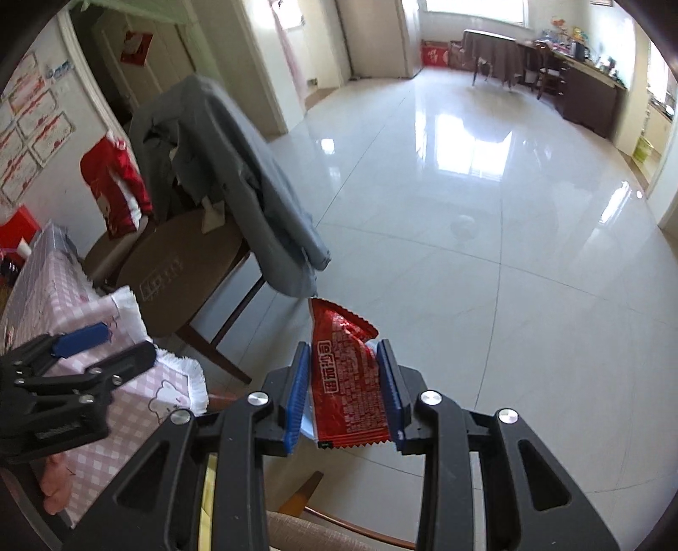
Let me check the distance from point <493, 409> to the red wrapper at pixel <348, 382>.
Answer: Approx. 763 mm
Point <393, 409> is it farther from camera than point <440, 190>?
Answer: No
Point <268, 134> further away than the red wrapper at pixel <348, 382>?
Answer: Yes
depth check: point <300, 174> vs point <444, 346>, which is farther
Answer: Point <300, 174>
